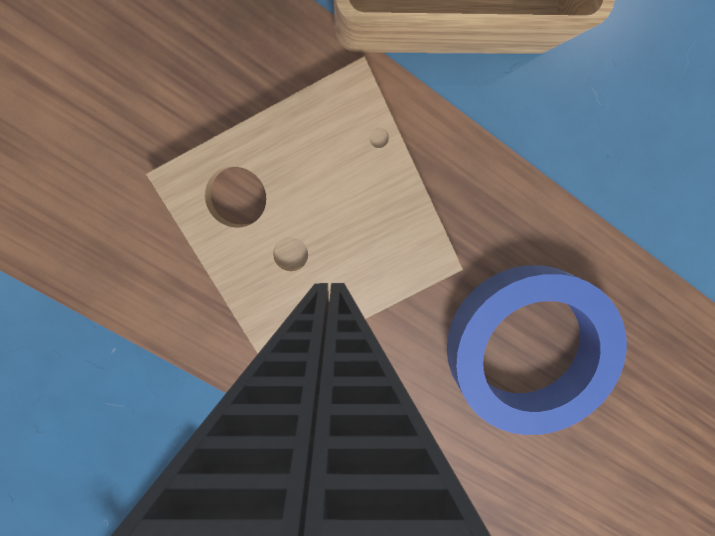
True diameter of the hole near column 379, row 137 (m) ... 0.011 metres
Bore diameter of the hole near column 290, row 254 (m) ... 0.021 metres
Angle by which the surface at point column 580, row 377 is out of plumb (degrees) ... 0 degrees
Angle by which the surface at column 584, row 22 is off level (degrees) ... 1 degree
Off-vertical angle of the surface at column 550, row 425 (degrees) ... 90 degrees
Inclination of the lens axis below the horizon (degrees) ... 76 degrees
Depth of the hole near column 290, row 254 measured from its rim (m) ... 0.006 metres
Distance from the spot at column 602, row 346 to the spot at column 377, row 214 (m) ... 0.166 metres
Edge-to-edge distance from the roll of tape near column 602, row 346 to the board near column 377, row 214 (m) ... 0.020 metres
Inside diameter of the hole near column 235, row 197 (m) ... 0.035 metres
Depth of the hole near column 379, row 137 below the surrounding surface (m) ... 0.003 metres
